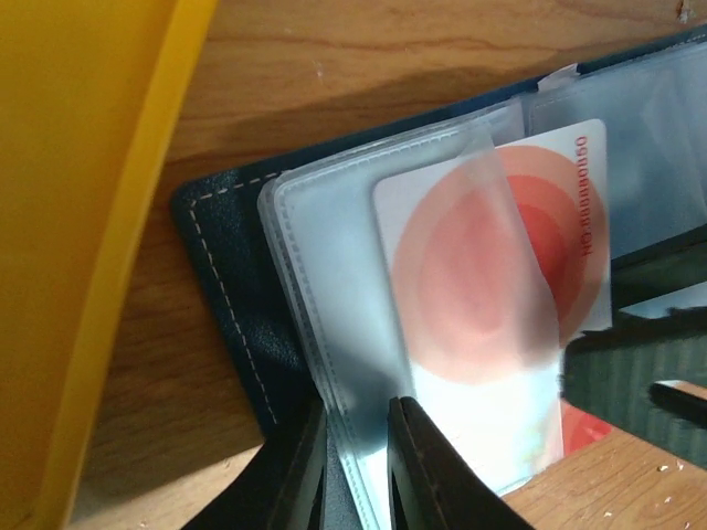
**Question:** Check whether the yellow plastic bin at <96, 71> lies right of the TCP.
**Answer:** no

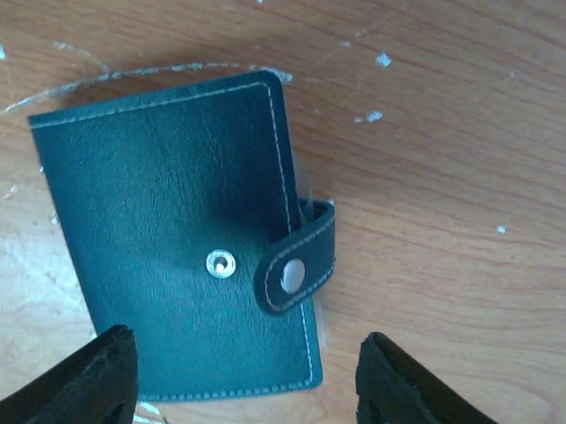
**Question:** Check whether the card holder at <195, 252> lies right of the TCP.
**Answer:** no

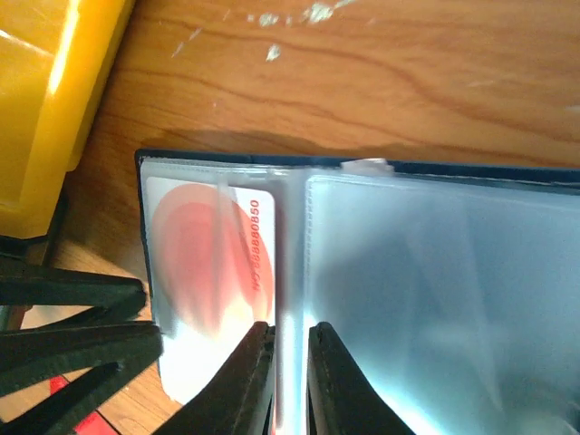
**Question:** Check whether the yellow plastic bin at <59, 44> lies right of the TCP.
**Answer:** no

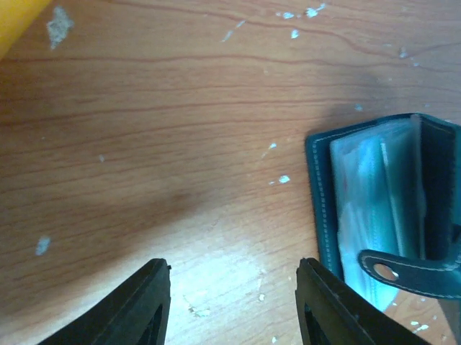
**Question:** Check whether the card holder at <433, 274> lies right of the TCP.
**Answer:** yes

